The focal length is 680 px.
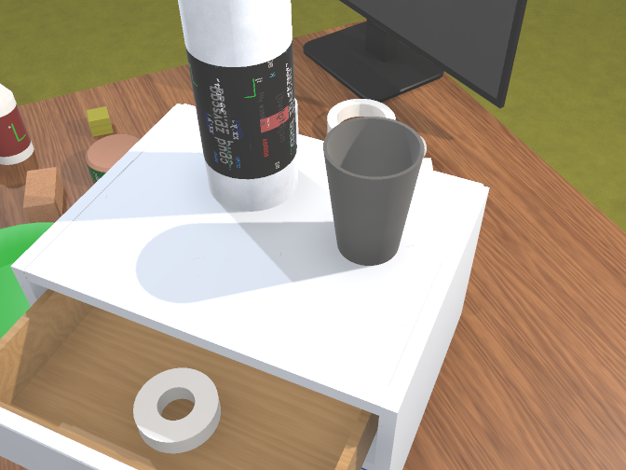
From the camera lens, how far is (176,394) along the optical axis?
0.60 metres

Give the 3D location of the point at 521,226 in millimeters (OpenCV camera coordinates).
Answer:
(278, -12, 904)

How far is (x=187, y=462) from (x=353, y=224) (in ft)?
0.78

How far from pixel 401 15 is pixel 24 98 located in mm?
1909

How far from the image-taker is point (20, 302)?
0.82m

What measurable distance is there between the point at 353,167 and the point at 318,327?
0.465 ft

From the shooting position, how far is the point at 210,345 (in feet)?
1.78

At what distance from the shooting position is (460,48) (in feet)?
3.21

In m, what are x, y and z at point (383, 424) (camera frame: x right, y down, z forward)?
(0.053, 0.143, 0.511)

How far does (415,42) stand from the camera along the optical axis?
106.1 cm

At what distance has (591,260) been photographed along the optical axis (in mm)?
859

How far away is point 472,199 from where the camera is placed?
2.131 ft

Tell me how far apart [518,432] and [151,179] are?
0.45 metres

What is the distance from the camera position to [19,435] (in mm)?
506

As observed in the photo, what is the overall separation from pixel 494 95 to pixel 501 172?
0.360 ft

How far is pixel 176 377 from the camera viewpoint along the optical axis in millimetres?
599

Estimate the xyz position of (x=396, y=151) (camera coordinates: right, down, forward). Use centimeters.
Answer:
(7.0, -7.0, 57.0)

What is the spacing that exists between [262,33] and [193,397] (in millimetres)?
311
